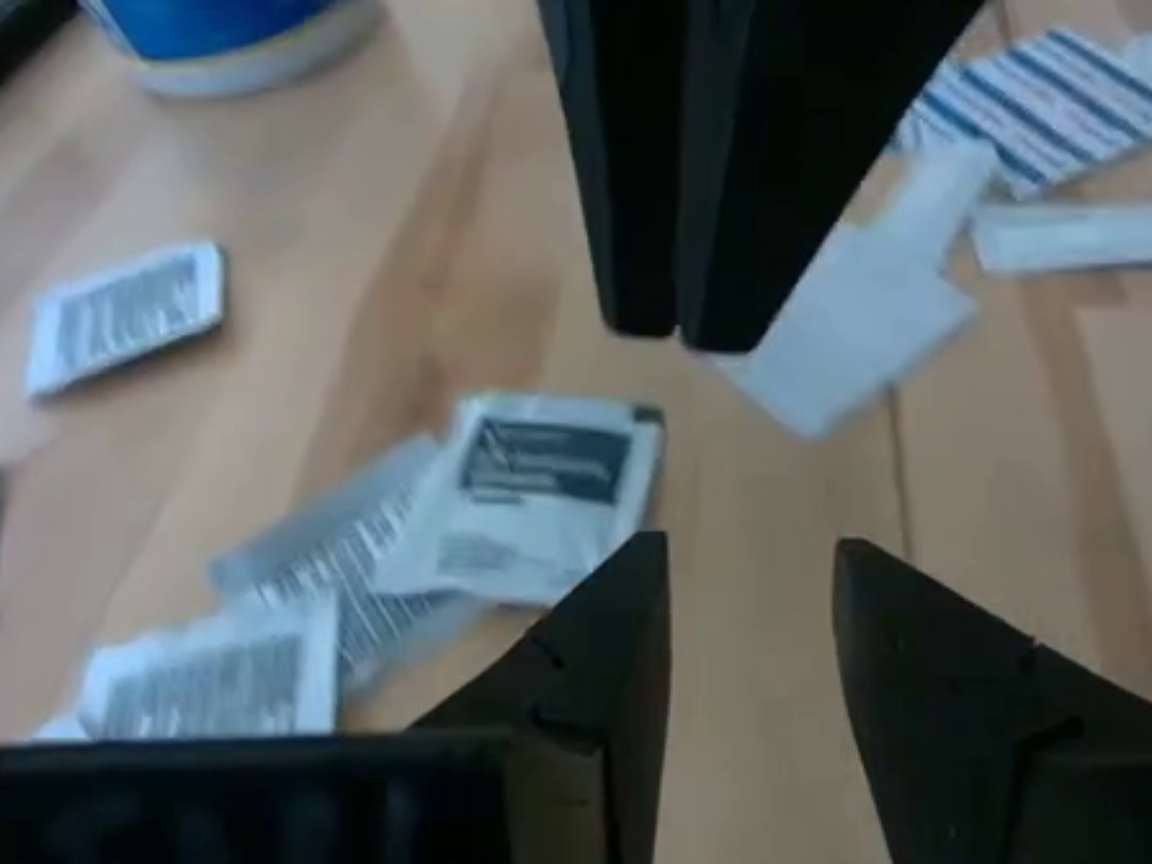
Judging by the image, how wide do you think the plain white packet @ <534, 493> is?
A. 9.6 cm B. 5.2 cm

B.

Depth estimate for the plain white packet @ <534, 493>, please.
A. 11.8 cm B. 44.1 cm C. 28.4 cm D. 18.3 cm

D.

